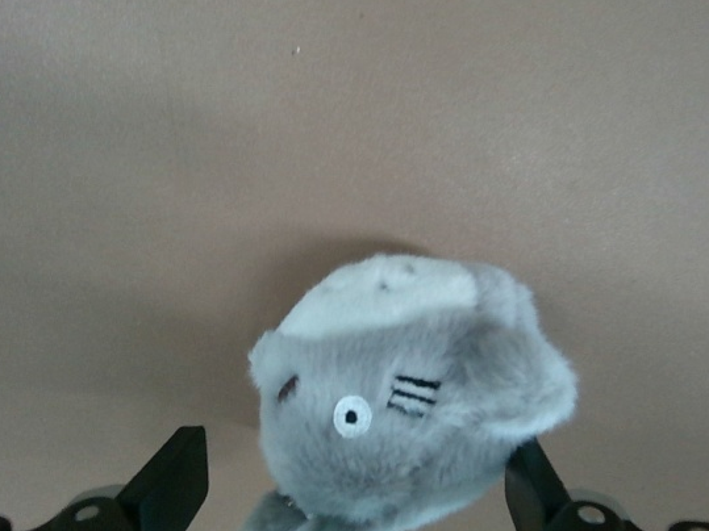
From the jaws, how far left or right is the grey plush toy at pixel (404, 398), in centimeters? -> Right: 1.5 centimeters.
